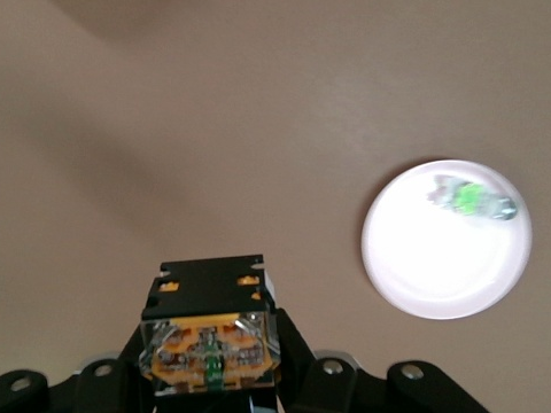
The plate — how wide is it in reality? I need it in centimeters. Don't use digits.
twenty centimetres

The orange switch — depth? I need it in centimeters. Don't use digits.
eleven centimetres

